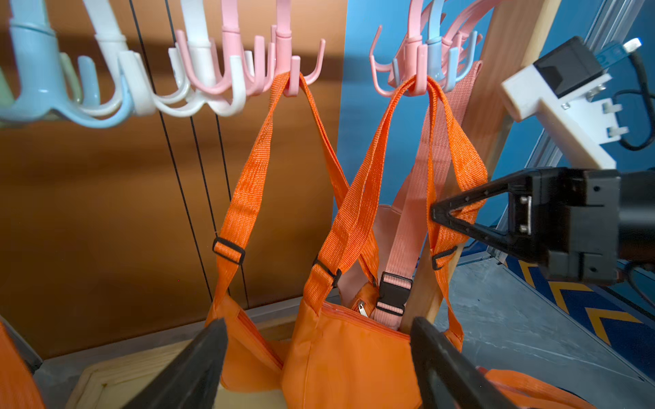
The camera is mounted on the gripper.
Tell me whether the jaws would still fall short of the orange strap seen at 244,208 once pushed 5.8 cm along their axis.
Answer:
Yep
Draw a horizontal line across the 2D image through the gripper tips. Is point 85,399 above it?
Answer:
Nope.
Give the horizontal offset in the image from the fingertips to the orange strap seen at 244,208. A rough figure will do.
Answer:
With respect to the gripper tips, the lateral displacement of the orange strap seen at 244,208 is 7 cm to the left.
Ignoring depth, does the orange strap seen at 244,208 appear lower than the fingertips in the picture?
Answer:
Nope.
